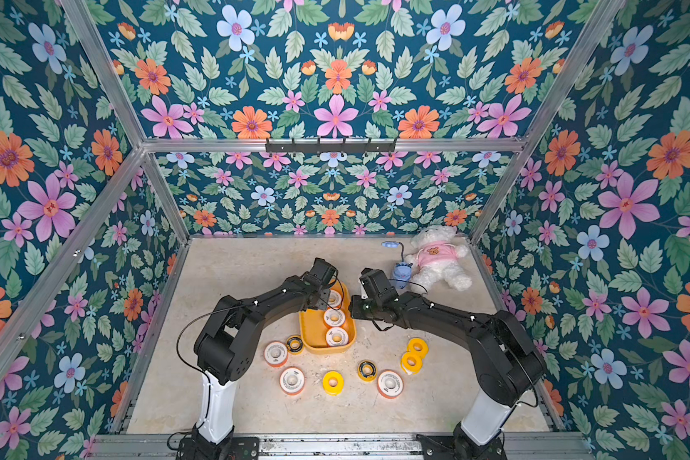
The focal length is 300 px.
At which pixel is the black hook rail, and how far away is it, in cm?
(292, 148), 93.7 cm
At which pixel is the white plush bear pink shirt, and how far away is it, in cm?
(436, 255), 105.9 cm
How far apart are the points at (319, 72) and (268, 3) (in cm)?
18.4
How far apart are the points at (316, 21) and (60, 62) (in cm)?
58.2
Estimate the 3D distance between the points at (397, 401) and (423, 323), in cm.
32.8
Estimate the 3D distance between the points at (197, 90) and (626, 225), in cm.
109.1
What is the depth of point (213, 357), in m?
0.527
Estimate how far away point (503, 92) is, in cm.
84.5
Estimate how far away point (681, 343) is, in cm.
57.3
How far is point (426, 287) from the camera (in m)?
1.001
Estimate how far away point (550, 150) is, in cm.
87.8
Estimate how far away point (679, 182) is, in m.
0.570
